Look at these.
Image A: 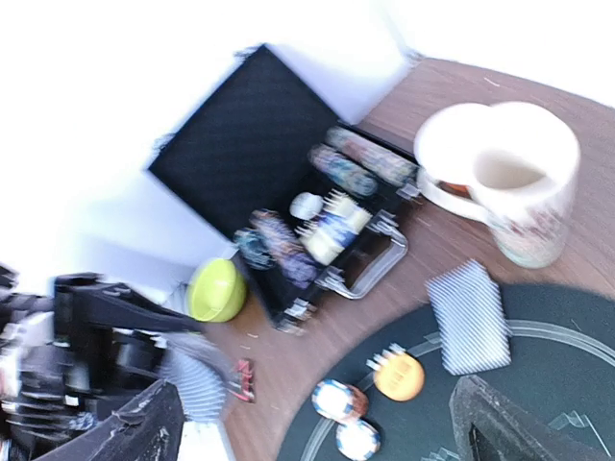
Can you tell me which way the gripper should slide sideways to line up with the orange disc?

right

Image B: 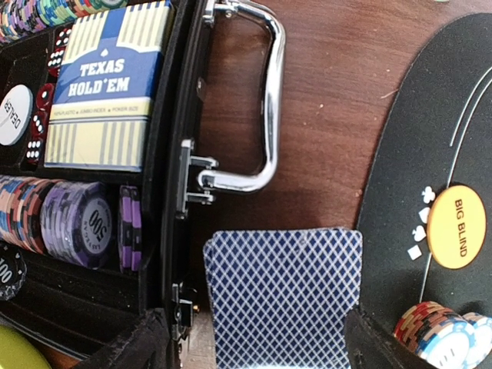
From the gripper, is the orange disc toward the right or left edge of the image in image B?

right

